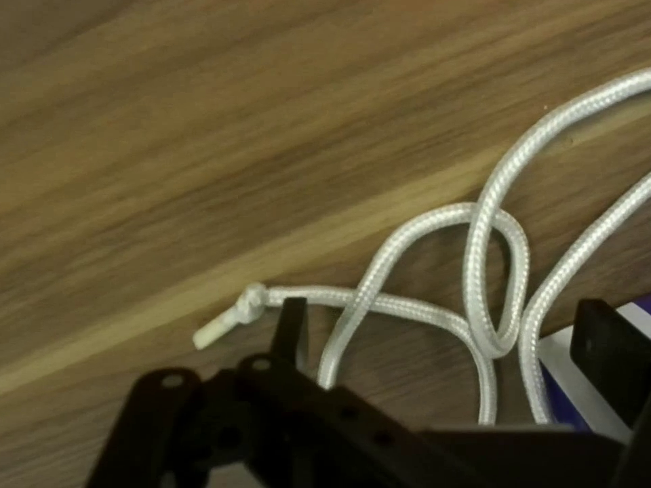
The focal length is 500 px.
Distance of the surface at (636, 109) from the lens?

0.162m

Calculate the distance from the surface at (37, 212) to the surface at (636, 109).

0.200m

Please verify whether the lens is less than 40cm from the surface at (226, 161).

yes

